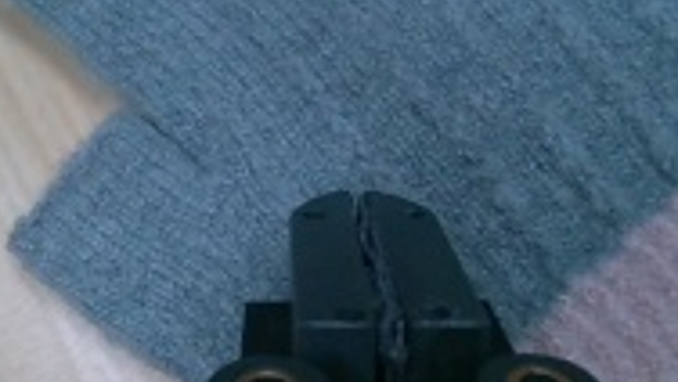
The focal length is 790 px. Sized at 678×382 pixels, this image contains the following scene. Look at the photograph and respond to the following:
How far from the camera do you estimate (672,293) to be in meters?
0.095

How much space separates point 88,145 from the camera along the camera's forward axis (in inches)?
4.78

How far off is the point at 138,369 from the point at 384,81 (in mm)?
55

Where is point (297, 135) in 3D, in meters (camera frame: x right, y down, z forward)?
(-0.006, -0.007, 0.103)

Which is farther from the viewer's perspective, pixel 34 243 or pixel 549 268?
pixel 34 243

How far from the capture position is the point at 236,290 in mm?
97

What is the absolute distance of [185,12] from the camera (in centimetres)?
12.6

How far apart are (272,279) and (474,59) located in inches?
1.89

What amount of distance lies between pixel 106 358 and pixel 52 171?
0.031 m

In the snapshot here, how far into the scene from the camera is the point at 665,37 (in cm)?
10.1

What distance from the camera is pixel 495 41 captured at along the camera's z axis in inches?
4.77

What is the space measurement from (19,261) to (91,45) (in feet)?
0.119

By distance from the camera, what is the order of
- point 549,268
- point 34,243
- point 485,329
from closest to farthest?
point 485,329, point 549,268, point 34,243

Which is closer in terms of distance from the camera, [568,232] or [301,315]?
[301,315]

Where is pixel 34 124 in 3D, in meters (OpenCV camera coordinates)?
(-0.049, -0.011, 0.123)

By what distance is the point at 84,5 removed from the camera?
0.126 metres

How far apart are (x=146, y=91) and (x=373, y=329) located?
64 millimetres

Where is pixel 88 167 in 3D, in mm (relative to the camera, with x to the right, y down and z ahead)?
(-39, -4, 121)

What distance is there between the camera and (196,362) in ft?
0.355

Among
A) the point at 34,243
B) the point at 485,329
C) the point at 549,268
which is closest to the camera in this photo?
the point at 485,329

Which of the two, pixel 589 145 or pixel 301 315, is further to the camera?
pixel 589 145

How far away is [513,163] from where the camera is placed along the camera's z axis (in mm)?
106
